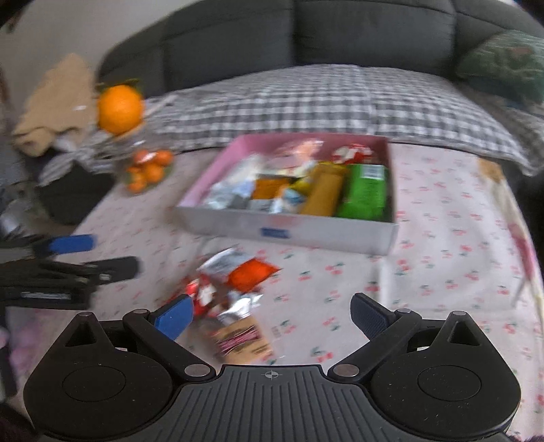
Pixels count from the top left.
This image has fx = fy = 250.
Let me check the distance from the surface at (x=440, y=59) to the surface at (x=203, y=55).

about 34.3 in

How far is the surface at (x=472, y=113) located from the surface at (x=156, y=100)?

about 41.1 in

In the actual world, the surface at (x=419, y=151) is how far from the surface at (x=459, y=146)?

about 3.2 in

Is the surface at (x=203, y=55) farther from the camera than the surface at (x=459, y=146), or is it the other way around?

the surface at (x=203, y=55)

